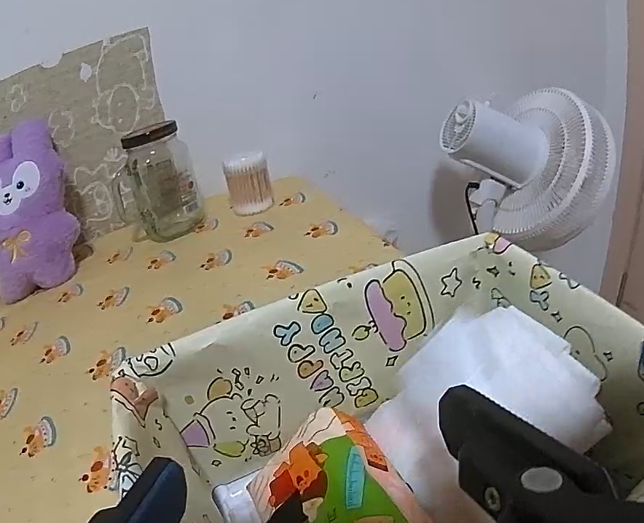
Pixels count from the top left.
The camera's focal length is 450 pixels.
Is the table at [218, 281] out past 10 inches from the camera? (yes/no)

yes

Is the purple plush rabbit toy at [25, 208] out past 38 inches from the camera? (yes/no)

no

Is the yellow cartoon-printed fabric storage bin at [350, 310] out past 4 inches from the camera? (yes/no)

yes

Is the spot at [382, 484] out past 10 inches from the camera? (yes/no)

no

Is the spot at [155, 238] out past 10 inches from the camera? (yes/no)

yes

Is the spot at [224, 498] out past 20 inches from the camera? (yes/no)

no

